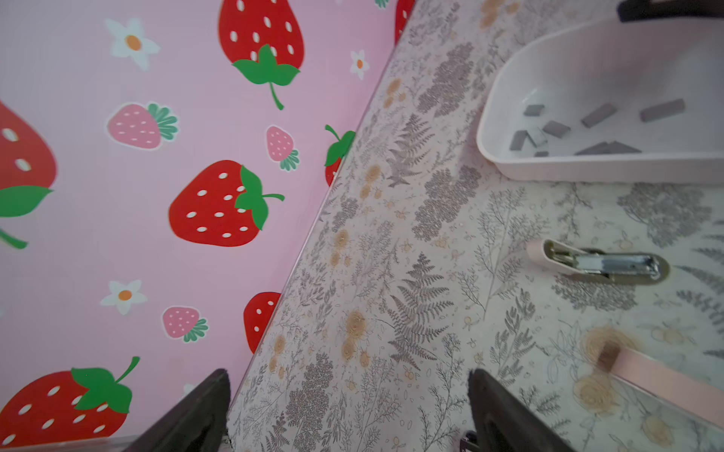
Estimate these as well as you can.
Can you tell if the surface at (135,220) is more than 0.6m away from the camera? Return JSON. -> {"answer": false}
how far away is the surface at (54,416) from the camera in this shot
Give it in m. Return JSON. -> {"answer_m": 0.438}
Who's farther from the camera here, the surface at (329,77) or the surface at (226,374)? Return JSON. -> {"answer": "surface at (329,77)"}
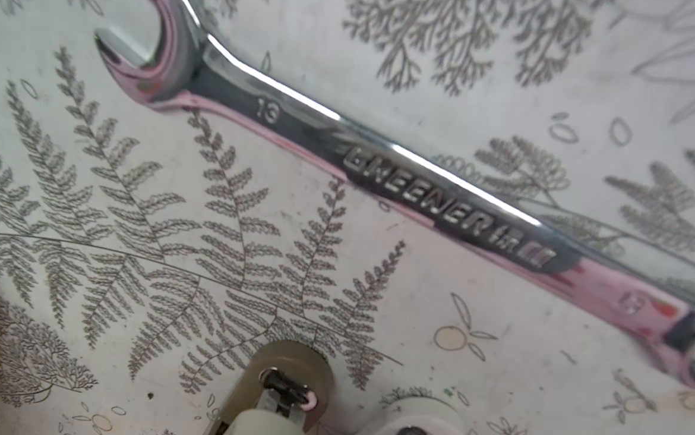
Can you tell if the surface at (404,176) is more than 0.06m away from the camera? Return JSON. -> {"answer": true}
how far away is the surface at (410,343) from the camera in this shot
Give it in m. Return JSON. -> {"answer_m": 0.116}
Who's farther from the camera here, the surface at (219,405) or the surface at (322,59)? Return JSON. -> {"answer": "surface at (219,405)"}
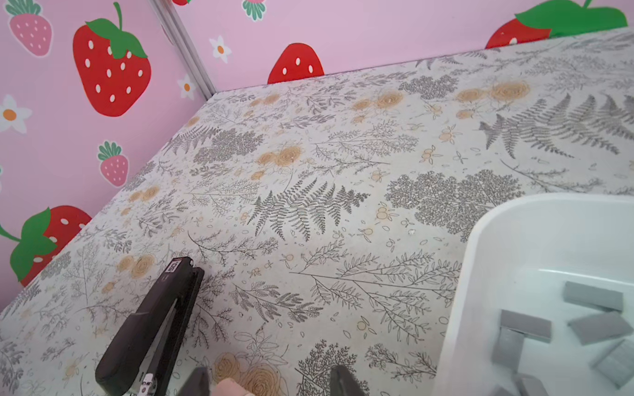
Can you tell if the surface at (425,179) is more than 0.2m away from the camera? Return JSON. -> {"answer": true}
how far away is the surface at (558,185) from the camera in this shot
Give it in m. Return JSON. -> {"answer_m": 0.314}
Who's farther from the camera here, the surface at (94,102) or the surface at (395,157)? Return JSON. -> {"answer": "surface at (94,102)"}
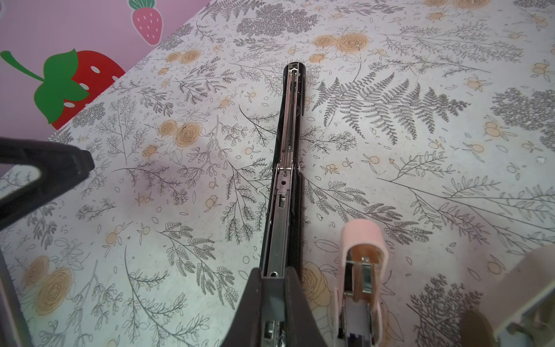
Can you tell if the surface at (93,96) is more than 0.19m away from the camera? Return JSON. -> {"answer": true}
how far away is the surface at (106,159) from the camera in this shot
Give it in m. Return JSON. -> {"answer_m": 0.274}
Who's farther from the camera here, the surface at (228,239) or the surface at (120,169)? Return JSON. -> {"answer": "surface at (120,169)"}
